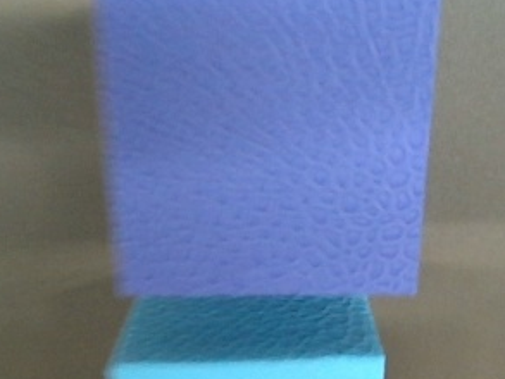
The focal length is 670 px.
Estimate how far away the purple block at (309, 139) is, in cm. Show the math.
True size ≈ 5.9 cm
Opposite edges: (105, 139), (428, 139)
Apparent size = 428 - 105 = 323 px
Distance = focal length × true size / apparent size = 670 × 5.9 / 323 = 12.2 cm
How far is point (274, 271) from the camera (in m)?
0.13
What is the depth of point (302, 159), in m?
0.12
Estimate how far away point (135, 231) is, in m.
0.13
